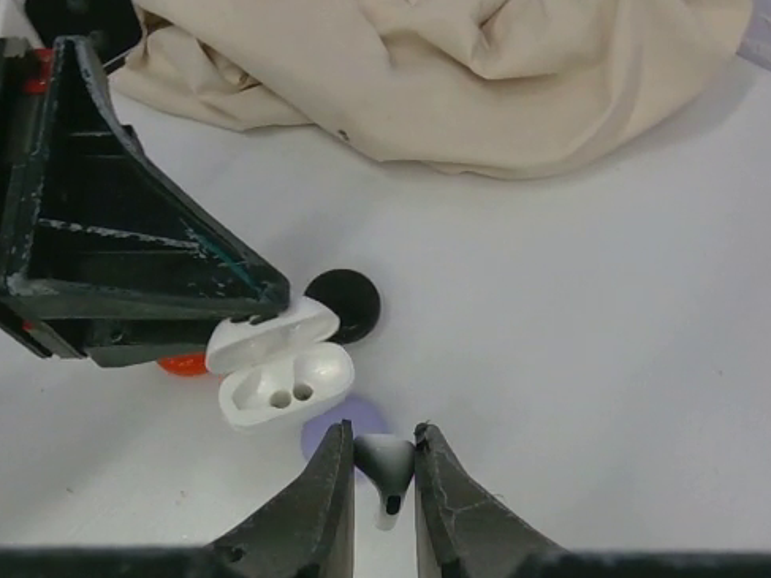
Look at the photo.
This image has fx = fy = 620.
Query: What is the Euclidean distance between the white case at (288, 376) and the purple disc at (369, 420)? In m, please.
Result: Looks like 0.137 m.
Query: How wide do my fingers need to spread to hold the white case at (288, 376)? In m, please.
Result: Around 0.042 m, I'd say.
Query: What's the camera's distance to the white case at (288, 376)? In m, please.
Result: It's about 0.212 m away.
